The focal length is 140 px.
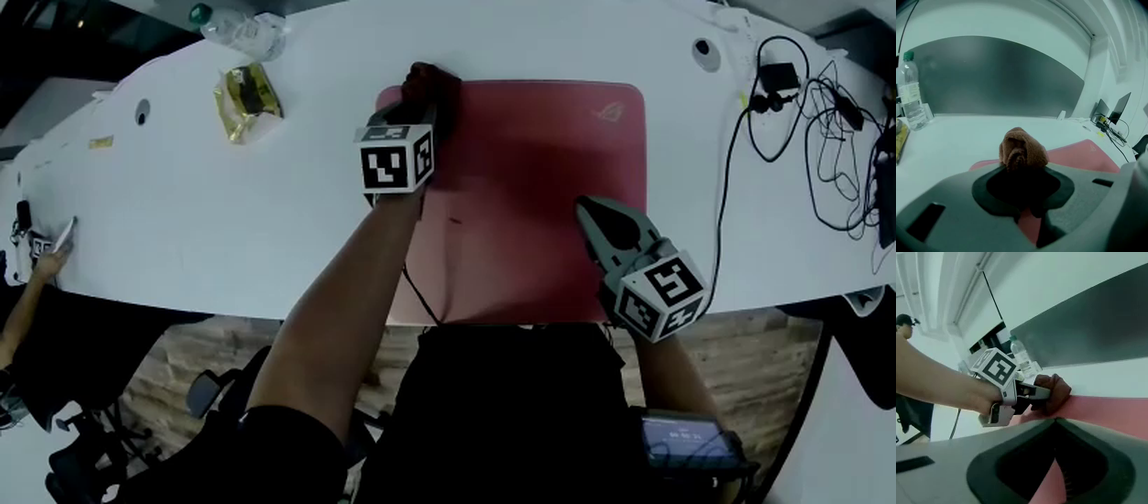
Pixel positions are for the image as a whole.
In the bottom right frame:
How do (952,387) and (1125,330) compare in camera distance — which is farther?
(1125,330)

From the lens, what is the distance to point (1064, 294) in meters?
0.643

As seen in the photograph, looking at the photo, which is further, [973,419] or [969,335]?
[969,335]

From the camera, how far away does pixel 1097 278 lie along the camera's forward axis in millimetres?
459

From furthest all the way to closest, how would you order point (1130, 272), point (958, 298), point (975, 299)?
point (958, 298)
point (975, 299)
point (1130, 272)

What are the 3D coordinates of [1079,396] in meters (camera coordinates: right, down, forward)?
(0.145, 0.052, 0.346)

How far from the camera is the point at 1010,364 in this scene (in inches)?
11.64

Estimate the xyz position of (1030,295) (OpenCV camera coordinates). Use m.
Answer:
(0.035, -0.551, 0.836)

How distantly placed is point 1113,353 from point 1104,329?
8.4 centimetres

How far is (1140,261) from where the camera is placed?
0.285m

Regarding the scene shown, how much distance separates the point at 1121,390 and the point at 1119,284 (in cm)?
27.2

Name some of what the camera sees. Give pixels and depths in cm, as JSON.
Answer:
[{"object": "cloth", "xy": [1054, 390], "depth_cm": 35.6}]

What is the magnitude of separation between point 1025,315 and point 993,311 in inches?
19.54

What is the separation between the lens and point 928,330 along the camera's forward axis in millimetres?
2764

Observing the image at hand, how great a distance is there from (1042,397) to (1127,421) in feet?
0.646

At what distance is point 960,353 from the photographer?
8.704ft

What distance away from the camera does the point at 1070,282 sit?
57.5 centimetres

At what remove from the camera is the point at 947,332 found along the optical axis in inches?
102.04
